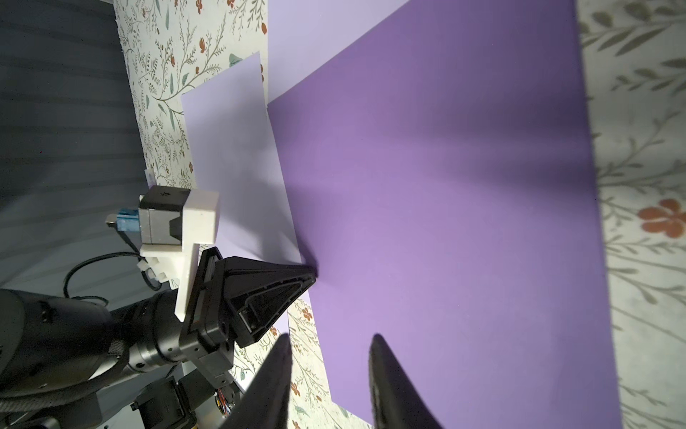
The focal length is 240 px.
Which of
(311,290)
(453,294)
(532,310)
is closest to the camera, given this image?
(532,310)

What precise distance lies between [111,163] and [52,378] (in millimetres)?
600

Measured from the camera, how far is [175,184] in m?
0.472

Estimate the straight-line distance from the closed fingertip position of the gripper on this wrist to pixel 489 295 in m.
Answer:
0.102

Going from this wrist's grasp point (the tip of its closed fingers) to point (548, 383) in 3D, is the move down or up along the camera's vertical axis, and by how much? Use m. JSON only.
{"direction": "down", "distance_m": 0.036}

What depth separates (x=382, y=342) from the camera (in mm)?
86

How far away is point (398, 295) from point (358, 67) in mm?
156

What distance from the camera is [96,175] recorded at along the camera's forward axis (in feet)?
1.834

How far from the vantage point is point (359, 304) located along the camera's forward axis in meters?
0.209

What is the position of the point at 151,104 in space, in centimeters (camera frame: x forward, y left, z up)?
(47.7, 36.0, 19.6)

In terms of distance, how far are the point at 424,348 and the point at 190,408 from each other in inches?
19.53

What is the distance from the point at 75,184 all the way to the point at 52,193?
0.039 metres

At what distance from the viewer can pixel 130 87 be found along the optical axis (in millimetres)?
551

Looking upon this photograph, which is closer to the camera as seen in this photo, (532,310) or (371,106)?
(532,310)

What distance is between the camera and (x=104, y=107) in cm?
55.2

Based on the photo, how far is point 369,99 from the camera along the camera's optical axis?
0.546 ft

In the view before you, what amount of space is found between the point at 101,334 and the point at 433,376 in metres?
0.240

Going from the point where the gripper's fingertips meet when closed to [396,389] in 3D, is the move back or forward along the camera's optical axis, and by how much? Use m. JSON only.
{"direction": "back", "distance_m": 0.029}

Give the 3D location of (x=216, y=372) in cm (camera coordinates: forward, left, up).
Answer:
(17.8, 8.6, -11.2)

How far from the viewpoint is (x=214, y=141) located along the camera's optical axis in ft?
1.083

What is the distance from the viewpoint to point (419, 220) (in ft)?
0.524

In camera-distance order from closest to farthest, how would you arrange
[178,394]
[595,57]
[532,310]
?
1. [595,57]
2. [532,310]
3. [178,394]

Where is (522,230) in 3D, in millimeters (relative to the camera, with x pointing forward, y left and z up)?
(124, -98, -9)

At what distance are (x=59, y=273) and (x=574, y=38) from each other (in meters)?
0.861

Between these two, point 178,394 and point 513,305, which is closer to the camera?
point 513,305

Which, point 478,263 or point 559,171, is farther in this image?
point 478,263

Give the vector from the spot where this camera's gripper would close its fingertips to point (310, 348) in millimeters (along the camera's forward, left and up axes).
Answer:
(178, 26, -95)
